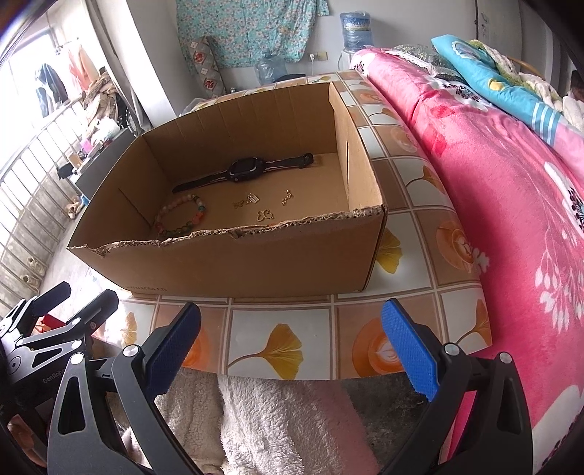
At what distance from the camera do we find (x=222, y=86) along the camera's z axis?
64.97 inches

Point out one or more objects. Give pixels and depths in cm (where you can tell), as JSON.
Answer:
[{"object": "white fleece cloth", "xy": [274, 420]}, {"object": "table", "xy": [285, 335], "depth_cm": 18.8}, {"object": "beaded bracelet", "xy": [181, 217]}, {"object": "black watch", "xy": [242, 168], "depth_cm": 30.8}, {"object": "pink bed cover", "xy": [511, 204]}, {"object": "open cardboard box", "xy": [255, 259], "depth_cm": 14.2}]

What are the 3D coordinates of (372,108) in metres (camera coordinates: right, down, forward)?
(0.167, -0.268, 0.373)

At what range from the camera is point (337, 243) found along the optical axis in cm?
12.5

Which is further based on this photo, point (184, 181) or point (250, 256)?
point (184, 181)

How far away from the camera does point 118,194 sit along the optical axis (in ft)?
0.78

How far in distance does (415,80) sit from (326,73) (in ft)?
0.99

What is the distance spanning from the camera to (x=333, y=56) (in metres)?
1.50

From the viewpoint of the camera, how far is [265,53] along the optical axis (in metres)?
1.48

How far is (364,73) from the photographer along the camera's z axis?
1.918ft

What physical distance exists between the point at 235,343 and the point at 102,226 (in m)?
0.22

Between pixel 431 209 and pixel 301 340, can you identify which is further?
pixel 431 209

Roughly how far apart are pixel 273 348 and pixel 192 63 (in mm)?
2274

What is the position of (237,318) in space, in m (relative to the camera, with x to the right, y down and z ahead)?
(-0.051, 0.074, 0.205)

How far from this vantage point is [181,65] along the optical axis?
54.42 inches

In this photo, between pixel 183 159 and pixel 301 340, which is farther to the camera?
pixel 183 159

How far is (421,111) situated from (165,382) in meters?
0.51

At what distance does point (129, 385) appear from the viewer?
1.81 inches
